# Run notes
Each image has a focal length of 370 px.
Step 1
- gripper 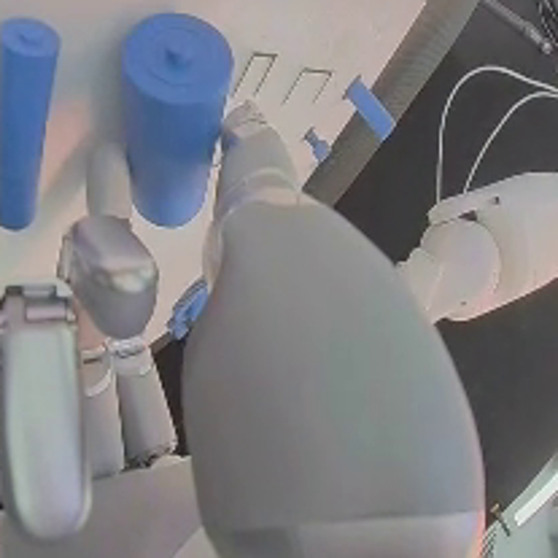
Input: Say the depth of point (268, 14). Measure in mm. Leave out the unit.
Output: 140
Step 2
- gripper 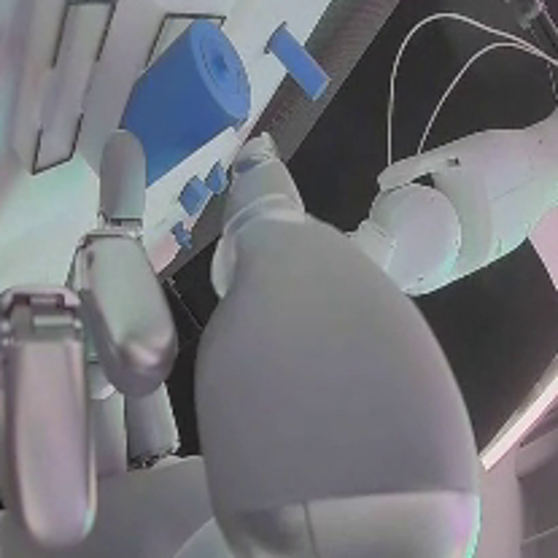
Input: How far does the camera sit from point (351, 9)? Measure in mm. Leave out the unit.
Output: 368
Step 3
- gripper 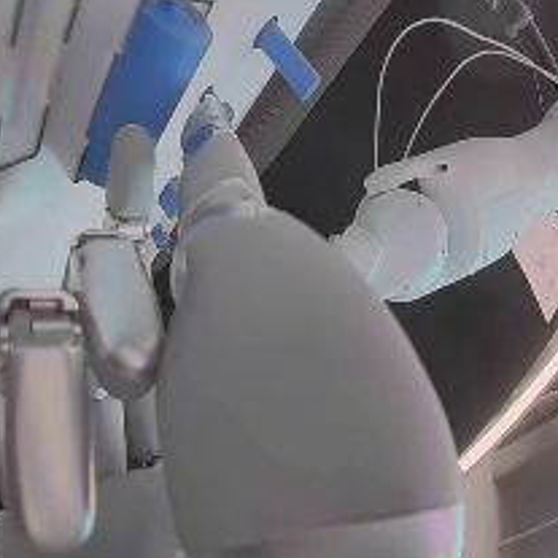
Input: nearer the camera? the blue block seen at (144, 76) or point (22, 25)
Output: point (22, 25)
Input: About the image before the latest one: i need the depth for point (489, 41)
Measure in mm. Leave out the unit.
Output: 627
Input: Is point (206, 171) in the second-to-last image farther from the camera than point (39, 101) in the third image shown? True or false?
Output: True
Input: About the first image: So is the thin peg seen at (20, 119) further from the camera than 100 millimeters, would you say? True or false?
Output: False
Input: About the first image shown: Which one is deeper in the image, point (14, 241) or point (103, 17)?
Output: point (14, 241)
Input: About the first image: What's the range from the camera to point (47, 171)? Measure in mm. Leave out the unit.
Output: 103
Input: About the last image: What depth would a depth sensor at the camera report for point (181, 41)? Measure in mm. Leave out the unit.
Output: 97
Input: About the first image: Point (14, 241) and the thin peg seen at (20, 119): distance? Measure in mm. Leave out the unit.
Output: 63
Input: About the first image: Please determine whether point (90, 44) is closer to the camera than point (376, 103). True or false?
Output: True
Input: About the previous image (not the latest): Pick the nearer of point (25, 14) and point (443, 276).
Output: point (25, 14)
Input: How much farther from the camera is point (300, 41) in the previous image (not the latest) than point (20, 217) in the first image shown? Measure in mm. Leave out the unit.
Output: 204
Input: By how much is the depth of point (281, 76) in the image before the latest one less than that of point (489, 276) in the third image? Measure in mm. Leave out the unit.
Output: 750
